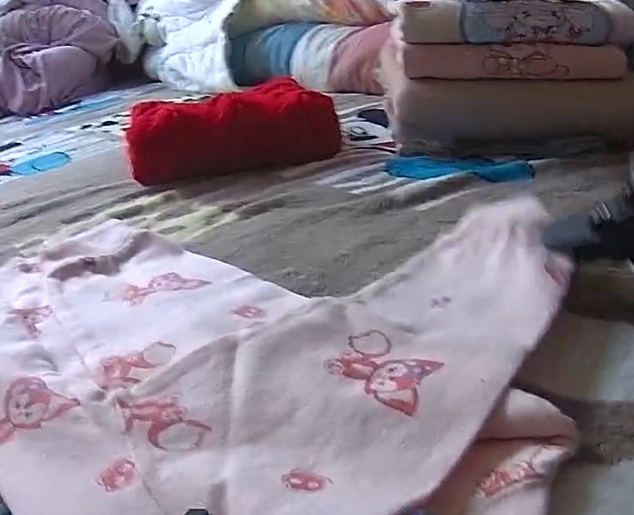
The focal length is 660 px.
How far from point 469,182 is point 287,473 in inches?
13.20

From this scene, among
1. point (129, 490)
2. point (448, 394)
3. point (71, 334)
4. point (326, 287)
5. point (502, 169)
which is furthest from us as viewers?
point (502, 169)

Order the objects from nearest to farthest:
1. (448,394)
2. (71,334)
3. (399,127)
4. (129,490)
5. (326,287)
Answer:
(129,490)
(448,394)
(71,334)
(326,287)
(399,127)

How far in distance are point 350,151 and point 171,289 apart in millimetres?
326

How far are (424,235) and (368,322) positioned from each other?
0.450ft

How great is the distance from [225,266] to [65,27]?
1.321m

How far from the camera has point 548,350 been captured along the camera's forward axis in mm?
273

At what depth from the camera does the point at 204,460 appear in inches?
8.21

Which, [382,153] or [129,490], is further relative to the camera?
[382,153]

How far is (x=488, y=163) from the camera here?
1.770 ft

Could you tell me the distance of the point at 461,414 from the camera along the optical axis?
0.715ft

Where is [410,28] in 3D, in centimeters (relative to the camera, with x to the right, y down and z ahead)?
(7.9, -20.0, 54.3)

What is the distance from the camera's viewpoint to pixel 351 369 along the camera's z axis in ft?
0.805

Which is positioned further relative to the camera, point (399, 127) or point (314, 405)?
point (399, 127)

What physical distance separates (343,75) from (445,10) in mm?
378

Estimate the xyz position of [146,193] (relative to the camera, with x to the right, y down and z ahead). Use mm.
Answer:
(-143, -57, 543)

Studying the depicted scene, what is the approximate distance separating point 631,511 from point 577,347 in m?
0.100

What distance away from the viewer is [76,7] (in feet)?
4.836

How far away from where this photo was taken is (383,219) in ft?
1.408

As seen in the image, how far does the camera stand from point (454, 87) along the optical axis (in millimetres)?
556

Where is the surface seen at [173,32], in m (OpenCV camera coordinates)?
(-0.280, -0.458, 1.244)

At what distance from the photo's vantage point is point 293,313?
0.279 meters

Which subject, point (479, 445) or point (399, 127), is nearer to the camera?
point (479, 445)
